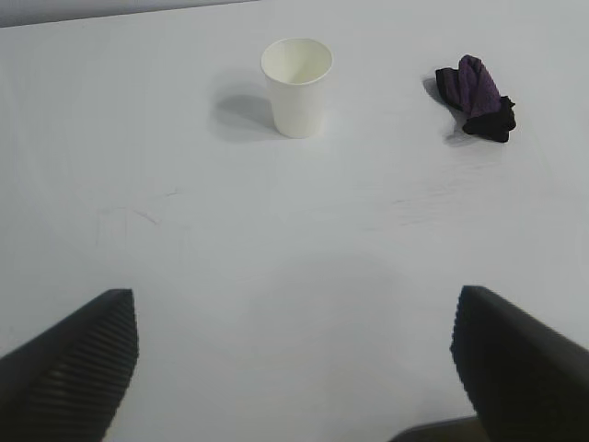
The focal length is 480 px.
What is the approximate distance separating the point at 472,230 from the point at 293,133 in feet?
0.671

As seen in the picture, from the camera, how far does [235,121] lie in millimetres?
527

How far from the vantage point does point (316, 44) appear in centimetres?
47.5

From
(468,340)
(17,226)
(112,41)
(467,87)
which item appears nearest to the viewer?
(468,340)

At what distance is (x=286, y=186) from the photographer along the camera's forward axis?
468 millimetres

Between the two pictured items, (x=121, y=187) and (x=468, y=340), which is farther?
(x=121, y=187)

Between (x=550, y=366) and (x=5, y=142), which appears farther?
(x=5, y=142)

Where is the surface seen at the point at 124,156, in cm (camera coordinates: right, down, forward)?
(-18.3, -5.6, 49.7)

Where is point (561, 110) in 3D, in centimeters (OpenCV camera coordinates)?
(28.9, -10.9, 52.9)

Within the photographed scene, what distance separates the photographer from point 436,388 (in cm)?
34.8

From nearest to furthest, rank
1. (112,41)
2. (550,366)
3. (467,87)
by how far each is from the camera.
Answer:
(550,366) → (467,87) → (112,41)

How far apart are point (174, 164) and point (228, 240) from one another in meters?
0.115

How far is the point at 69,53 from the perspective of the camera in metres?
0.607

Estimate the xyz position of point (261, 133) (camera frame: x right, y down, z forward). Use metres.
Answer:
(-0.042, -0.083, 0.514)

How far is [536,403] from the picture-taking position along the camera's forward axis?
8.8 cm

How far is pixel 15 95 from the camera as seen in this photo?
1.832 ft

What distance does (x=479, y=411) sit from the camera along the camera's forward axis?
11.2 centimetres

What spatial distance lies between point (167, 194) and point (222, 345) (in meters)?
0.167

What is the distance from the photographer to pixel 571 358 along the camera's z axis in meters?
0.085

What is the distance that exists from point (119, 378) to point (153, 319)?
28.7cm

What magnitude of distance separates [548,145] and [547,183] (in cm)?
5.5

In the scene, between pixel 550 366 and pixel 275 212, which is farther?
pixel 275 212

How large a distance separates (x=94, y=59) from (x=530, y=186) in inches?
20.76
